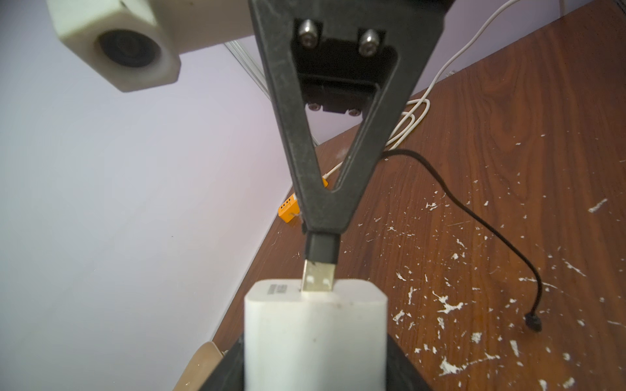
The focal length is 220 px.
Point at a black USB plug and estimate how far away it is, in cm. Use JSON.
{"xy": [321, 250], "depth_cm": 8.2}
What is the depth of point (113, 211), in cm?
45.5
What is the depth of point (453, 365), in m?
0.215
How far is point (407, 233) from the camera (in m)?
0.339
